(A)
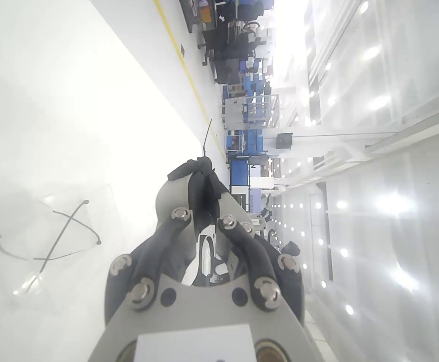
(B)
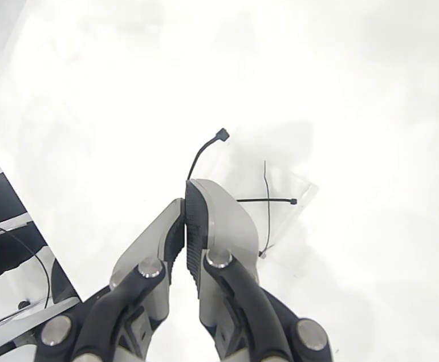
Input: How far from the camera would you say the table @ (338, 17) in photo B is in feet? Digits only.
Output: 0.7
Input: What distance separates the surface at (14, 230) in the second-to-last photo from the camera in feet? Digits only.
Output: 0.5
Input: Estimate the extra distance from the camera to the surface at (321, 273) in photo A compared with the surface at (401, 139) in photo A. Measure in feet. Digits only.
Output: 4.7
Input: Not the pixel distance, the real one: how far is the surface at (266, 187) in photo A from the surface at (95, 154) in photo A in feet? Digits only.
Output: 21.5
